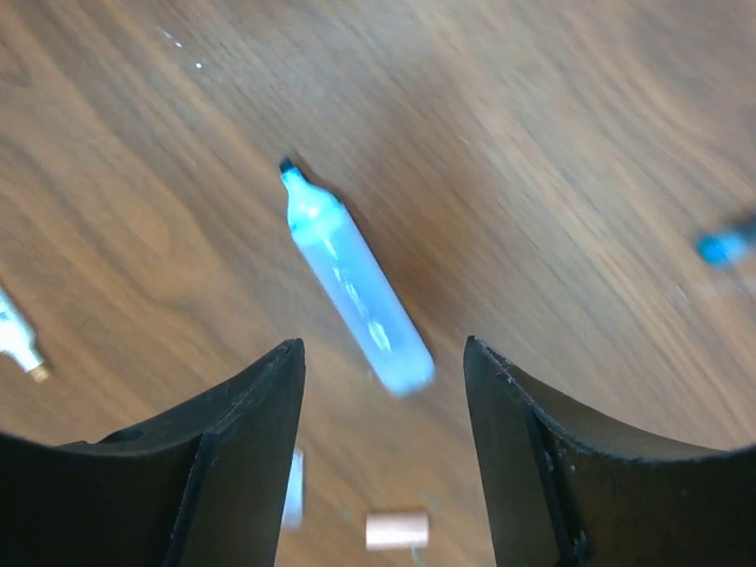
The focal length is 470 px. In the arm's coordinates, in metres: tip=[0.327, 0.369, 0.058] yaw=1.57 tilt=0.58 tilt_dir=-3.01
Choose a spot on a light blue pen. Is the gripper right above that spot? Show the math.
Light blue pen: at (354, 301)
Spot straight below the gripper: (391, 312)
Error right in the picture: about -0.014 m
Error up in the picture: about 0.004 m
Picture right, in the arm's axes = (cos(yaw), sin(yaw)) = (cos(1.57), sin(1.57)) = (0.001, 1.000)
Picture up, in the arm's axes = (-sin(yaw), cos(yaw)) = (-1.000, 0.001)
Move = error right * picture right + error up * picture up = -0.014 * (0.001, 1.000) + 0.004 * (-1.000, 0.001) = (-0.004, -0.014) m
Goal = tip + move = (0.327, 0.369) + (-0.004, -0.014) = (0.323, 0.355) m
Length of the move = sqrt((-0.004)^2 + (-0.014)^2) = 0.015 m
Lined up (within 0.02 m)? 0.015 < 0.02, so yes
